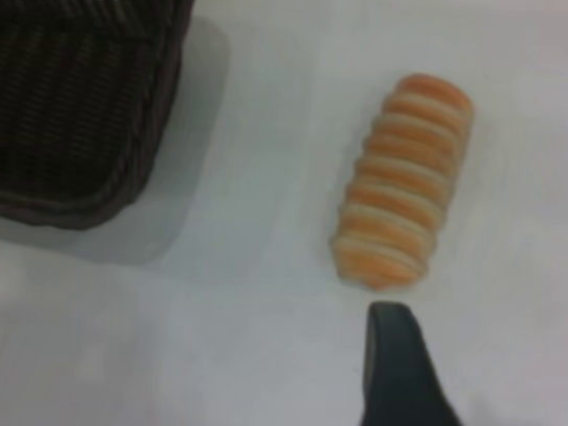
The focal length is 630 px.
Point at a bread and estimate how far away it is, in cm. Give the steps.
Position in the image: (403, 181)
Opposite edges: (367, 285), (439, 79)
Span in the image = sqrt((439 - 367)^2 + (285 - 79)^2) = 218 px
True span: about 14.2 cm
Depth = focal length * true span / span in the image = 630 * 14.2 / 218 = 41.0 cm
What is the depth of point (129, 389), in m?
0.415
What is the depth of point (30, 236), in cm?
46.3
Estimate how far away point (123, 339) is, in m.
0.427
